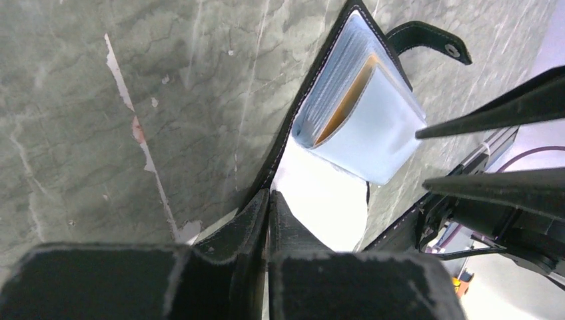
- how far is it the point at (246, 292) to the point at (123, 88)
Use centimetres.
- 7.7 cm.
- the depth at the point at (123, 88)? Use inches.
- 3.8 in.
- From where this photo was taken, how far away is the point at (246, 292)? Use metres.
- 0.070 m.
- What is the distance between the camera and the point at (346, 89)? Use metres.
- 0.138 m.
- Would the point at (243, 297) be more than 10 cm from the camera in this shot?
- No.
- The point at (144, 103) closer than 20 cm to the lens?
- Yes.
